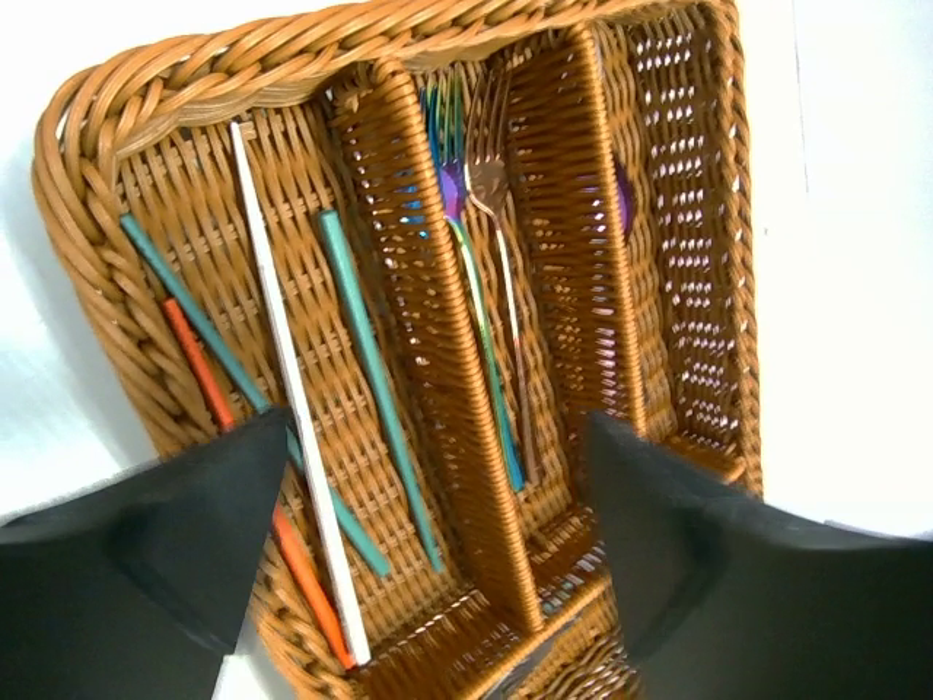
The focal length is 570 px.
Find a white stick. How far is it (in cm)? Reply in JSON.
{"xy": [336, 554], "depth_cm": 24.6}
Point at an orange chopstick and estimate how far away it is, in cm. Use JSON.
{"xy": [293, 550], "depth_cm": 24.0}
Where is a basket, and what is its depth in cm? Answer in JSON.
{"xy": [662, 69], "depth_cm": 28.8}
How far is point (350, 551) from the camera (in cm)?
26.7
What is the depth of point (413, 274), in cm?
22.0
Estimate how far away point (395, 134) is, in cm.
18.7
